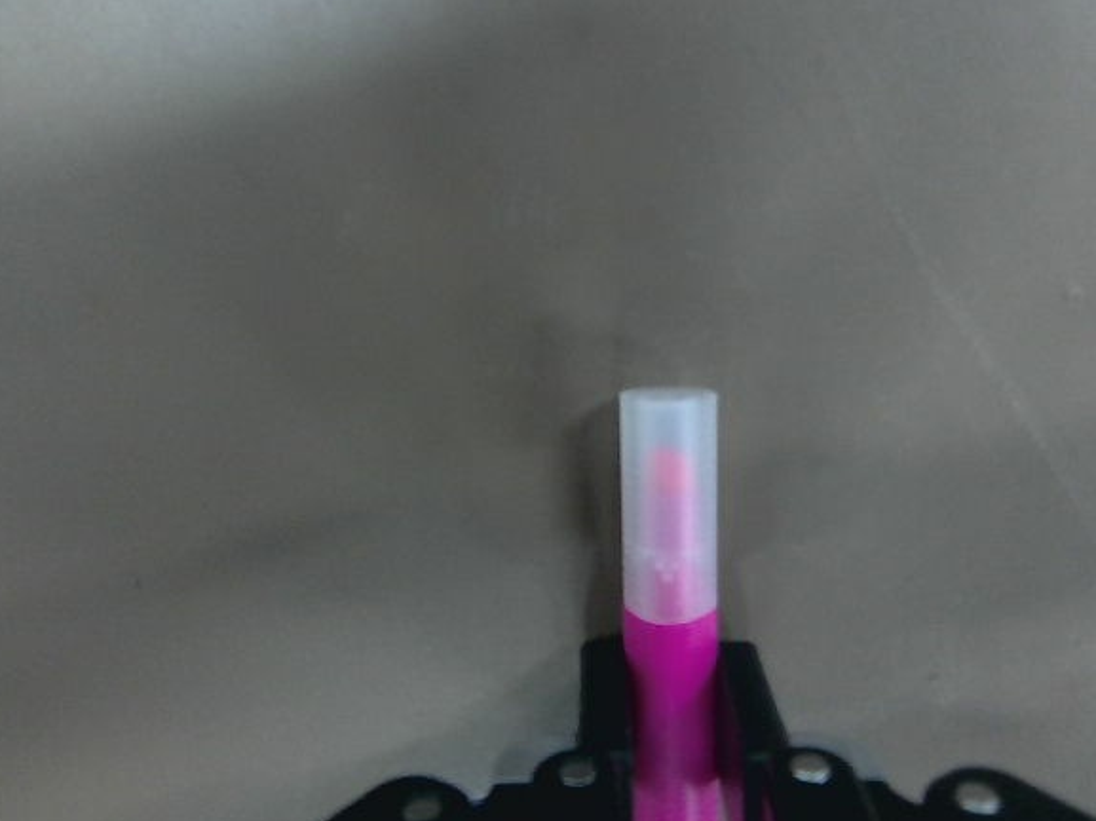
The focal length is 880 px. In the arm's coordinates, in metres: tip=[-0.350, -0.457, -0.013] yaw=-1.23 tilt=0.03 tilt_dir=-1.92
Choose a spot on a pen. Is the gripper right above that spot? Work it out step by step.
Pen: pixel (667, 424)
Going straight down, the gripper lands at: (667, 695)
Gap right in the picture ≈ -0.001 m
Gap up in the picture ≈ 0.053 m
Picture right, in the arm's axes = (cos(yaw), sin(yaw)) = (cos(-1.23), sin(-1.23)) = (0.334, -0.942)
Picture up, in the arm's axes = (-sin(yaw), cos(yaw)) = (0.942, 0.334)
Move = gap right × picture right + gap up × picture up = -0.001 × (0.334, -0.942) + 0.053 × (0.942, 0.334) = (0.050, 0.019) m
Target = tip + move = (-0.350, -0.457) + (0.050, 0.019) = (-0.300, -0.438) m
Length of the move = √(0.050² + 0.019²) = 0.053 m
Lined up (within 0.02 m)? 0.053 ≥ 0.02, so no
